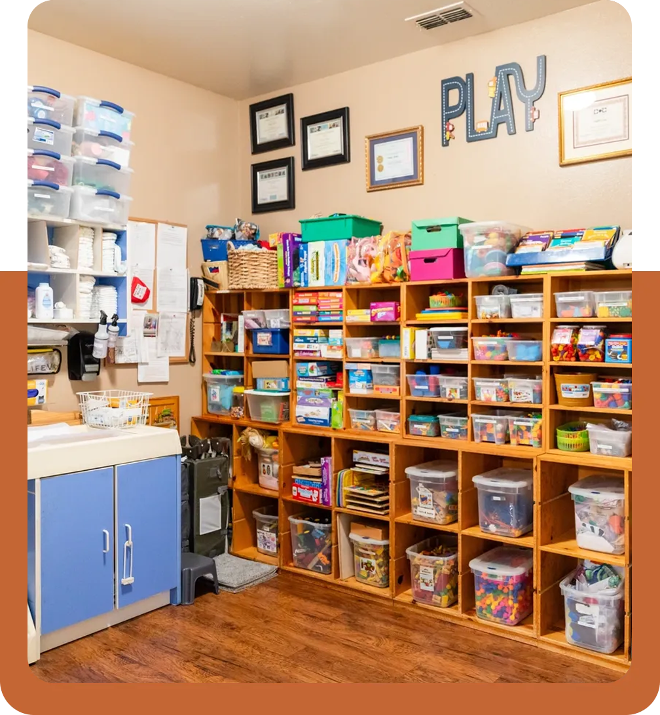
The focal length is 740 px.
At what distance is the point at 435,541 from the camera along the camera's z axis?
4.01 m

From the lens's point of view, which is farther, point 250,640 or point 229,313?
point 229,313

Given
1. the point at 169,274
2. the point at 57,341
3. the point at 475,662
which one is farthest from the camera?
the point at 169,274

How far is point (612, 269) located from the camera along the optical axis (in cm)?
337

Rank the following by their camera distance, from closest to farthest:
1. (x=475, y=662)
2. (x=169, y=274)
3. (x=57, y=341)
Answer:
1. (x=475, y=662)
2. (x=57, y=341)
3. (x=169, y=274)

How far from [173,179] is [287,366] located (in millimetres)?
1403

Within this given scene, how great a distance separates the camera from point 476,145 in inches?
157

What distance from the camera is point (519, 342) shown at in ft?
11.5

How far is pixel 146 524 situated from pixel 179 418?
121cm

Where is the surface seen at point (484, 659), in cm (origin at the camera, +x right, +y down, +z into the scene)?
(66, 129, 318)

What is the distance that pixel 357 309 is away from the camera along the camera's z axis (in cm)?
414

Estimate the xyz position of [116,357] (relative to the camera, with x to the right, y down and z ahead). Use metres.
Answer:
(-1.23, 0.00, 4.30)

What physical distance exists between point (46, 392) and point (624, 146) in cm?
313

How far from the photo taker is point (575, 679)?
2990 mm

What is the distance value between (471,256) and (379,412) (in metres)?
0.98

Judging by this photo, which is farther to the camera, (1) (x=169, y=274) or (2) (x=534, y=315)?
(1) (x=169, y=274)

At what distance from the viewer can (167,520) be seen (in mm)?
3682

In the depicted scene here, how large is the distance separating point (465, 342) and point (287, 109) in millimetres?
2073

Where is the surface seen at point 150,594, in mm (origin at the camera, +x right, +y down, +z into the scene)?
(-867, 1147, 3600)

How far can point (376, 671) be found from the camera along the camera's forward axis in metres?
3.05

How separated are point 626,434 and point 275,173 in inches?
110

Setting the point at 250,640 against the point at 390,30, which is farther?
the point at 390,30

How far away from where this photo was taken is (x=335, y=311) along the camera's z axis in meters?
4.15
